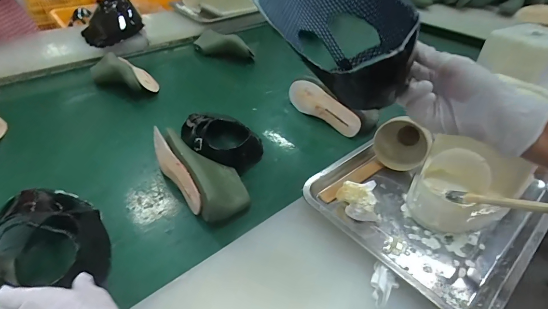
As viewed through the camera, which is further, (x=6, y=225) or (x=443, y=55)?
(x=6, y=225)

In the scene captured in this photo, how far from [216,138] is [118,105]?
302 millimetres

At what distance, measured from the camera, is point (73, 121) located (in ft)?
2.522

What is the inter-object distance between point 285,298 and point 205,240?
175 mm

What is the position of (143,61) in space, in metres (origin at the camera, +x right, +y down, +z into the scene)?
(-0.464, -0.330, 1.094)

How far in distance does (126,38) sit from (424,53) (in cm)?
107.2

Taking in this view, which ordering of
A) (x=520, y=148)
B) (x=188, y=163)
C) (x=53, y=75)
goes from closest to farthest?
(x=520, y=148)
(x=188, y=163)
(x=53, y=75)

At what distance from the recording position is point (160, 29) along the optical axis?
1273 millimetres

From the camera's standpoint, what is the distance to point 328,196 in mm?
500

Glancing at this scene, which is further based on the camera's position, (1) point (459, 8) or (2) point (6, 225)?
(1) point (459, 8)

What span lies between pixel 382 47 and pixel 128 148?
0.558 metres

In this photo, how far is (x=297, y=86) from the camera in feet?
2.415

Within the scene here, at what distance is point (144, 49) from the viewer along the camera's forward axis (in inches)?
42.84

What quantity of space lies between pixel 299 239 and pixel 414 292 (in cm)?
15.5

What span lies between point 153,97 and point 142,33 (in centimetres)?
43.4

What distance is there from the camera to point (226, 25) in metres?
1.169

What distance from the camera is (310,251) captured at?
42.3cm

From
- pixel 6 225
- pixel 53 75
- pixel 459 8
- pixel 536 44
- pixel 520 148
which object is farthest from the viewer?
pixel 459 8

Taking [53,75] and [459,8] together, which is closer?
[53,75]

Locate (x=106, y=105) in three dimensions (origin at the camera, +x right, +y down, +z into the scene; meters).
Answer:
(-0.445, -0.131, 0.817)

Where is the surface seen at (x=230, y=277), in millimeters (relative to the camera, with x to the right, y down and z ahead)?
(-54, 154, 387)

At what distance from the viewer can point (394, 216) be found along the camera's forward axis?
0.469 m

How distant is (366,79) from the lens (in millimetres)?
303
